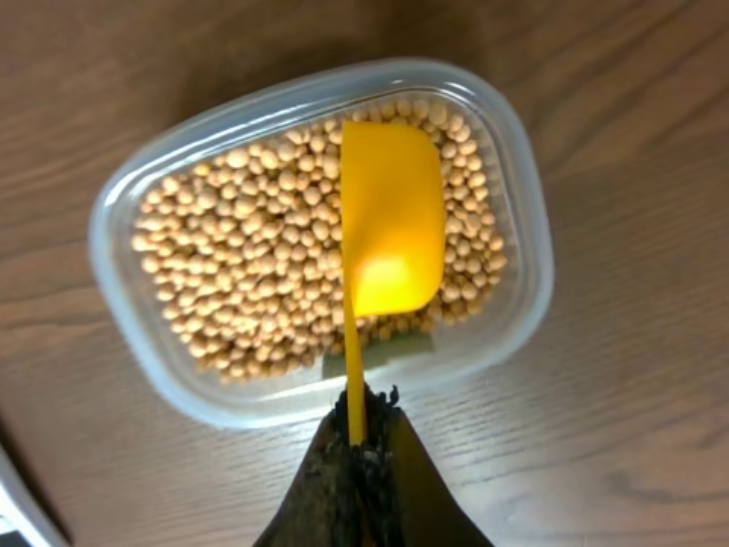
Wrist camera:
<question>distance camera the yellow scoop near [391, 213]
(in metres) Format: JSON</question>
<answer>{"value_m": 0.144}</answer>
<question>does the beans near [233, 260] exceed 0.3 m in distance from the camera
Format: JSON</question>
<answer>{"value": false}</answer>
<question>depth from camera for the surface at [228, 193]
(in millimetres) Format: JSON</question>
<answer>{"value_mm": 183}</answer>
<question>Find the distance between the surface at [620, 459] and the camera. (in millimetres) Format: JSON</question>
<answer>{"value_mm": 302}</answer>
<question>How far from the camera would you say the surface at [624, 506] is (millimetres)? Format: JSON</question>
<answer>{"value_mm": 314}</answer>
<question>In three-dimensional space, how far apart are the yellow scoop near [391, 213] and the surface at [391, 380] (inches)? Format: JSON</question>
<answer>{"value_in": 3.3}</answer>
